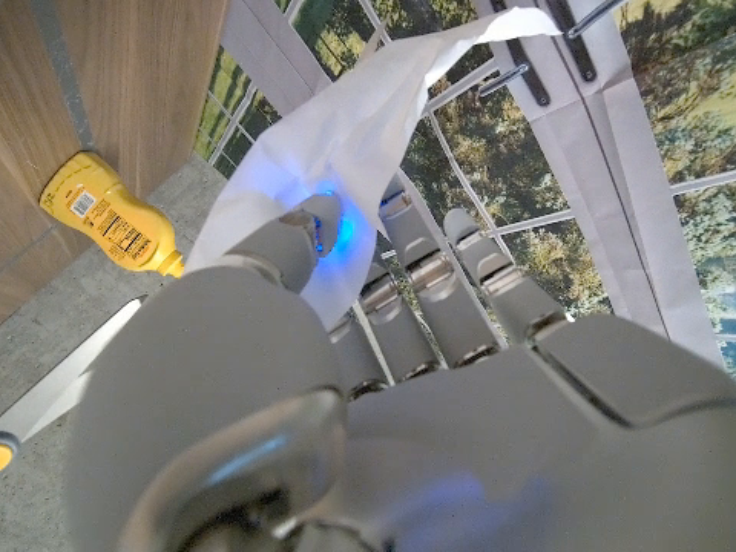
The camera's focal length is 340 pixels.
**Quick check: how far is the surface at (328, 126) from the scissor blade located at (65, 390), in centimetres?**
18.4 cm

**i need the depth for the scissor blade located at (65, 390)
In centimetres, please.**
18.2 cm

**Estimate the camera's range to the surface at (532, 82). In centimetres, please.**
36.0 cm

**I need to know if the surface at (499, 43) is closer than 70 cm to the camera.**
Yep

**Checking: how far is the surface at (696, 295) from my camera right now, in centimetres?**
39.4 cm

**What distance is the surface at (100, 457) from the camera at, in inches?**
1.9 in

